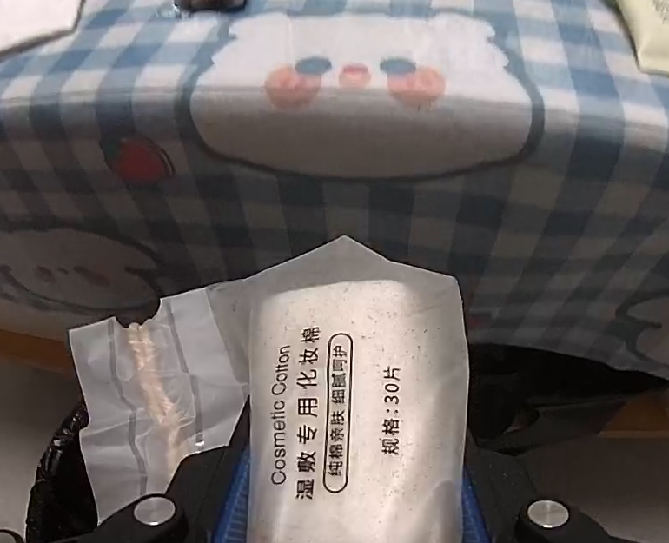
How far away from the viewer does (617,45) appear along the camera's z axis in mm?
156

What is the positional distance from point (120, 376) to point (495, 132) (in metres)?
0.124

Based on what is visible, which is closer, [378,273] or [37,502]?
[378,273]

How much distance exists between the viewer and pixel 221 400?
133 millimetres

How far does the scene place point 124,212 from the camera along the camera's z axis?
0.201 metres

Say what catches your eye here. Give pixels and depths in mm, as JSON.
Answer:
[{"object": "blue checked cloth", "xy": [343, 148], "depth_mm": 157}, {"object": "white cosmetic cotton pack", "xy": [364, 453], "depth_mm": 91}]

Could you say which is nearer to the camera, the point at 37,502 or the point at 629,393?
the point at 37,502

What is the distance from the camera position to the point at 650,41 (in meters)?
0.150

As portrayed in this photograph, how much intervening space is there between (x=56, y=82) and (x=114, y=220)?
0.064 meters

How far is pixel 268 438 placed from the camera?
98 mm

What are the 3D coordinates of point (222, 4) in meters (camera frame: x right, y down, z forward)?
(-0.041, -0.097, 0.175)

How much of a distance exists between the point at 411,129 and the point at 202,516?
11.4cm

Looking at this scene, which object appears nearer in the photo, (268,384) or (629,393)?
(268,384)

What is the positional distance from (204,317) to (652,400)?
1.239 feet

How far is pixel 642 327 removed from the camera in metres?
0.228

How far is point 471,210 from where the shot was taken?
0.562 ft

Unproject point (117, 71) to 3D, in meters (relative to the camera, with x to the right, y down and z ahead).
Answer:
(-0.073, -0.067, 0.161)

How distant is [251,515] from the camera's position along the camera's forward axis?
0.296 feet
